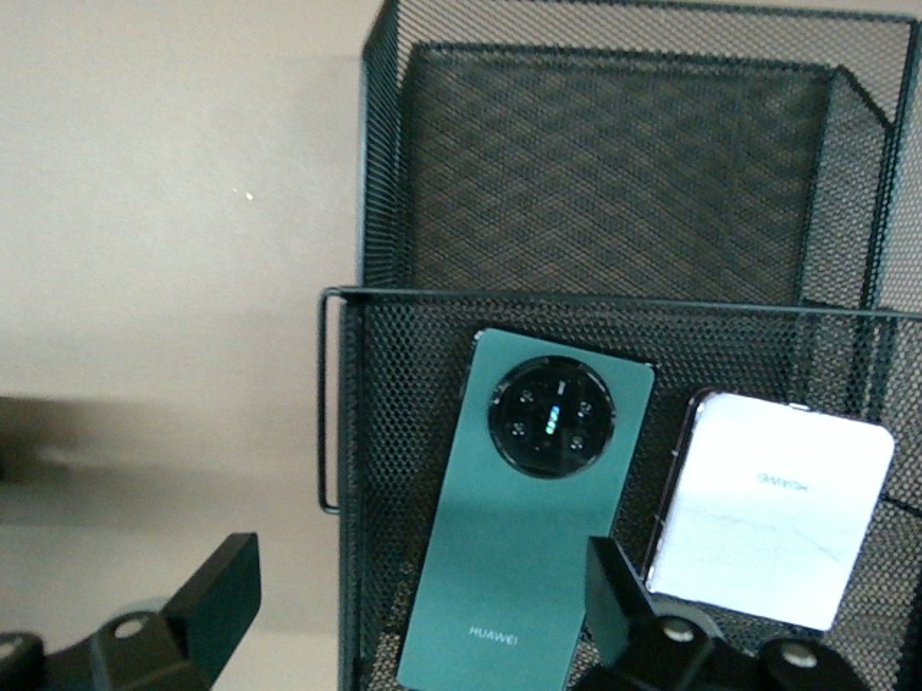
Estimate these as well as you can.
Operator: How far apart are the fingertips and the dark green phone located at [519, 534] (cm)? Round it. Number only.
Robot: 6
Operator: how far is the white-pink phone located at [771, 508] off the gripper centerline, left or right (cm)? Round it. Number only. Count right as positive.
Robot: 13
Operator: In the direction the gripper is pointing, how far off is the white-pink phone located at [771, 508] (cm)? Round it. Number only.
Robot: 5
